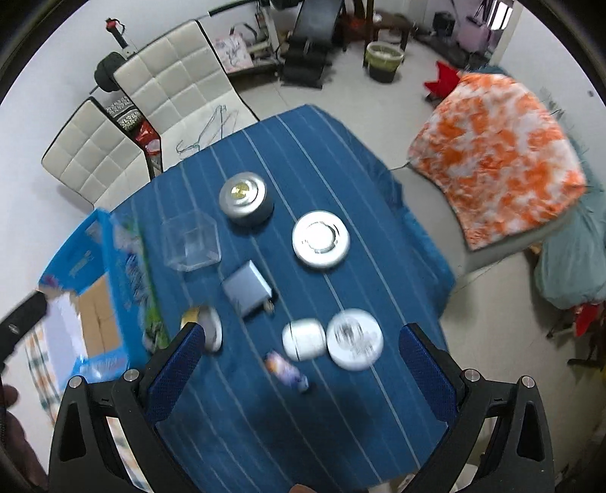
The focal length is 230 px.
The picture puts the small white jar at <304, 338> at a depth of 28.2 cm.
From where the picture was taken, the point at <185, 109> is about 78.4 cm away.
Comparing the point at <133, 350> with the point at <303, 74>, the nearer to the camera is the point at <133, 350>.
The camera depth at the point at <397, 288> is 29.7 cm.
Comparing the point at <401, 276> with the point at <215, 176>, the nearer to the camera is the point at <401, 276>.
